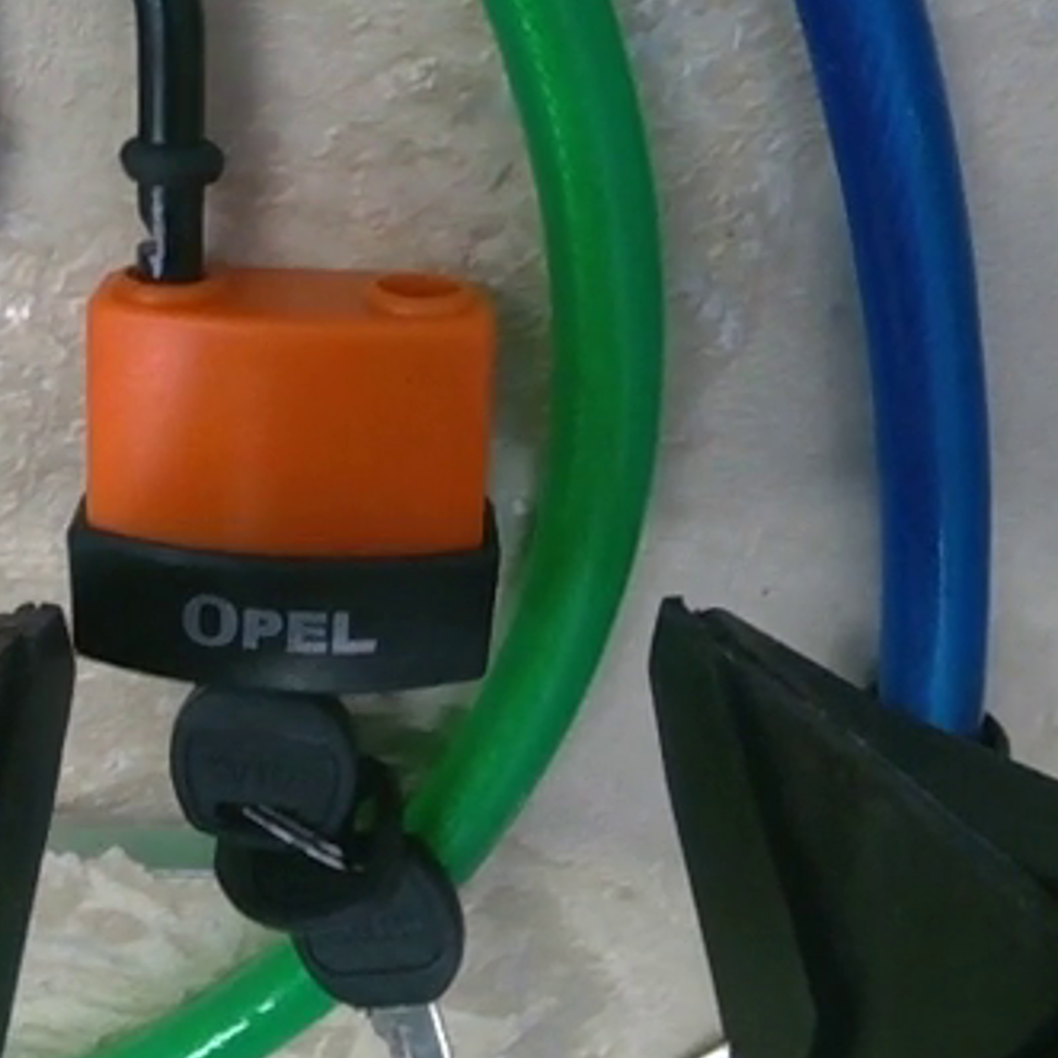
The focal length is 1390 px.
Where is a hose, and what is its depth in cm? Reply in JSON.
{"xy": [877, 94], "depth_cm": 14.0}
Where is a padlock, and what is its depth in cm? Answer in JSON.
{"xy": [282, 525], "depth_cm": 14.3}
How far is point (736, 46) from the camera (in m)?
0.148
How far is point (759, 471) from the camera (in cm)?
16.9
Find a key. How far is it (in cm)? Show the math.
Position in the image: (266, 765)
Edge pixels: (171, 764), (359, 783)
Span in the image = sqrt((359 - 171)**2 + (783 - 764)**2) = 189 px
True span ~ 2.2 cm
Depth = focal length * true span / span in the image = 1390 * 2.2 / 189 = 16.2 cm
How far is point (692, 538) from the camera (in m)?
0.173
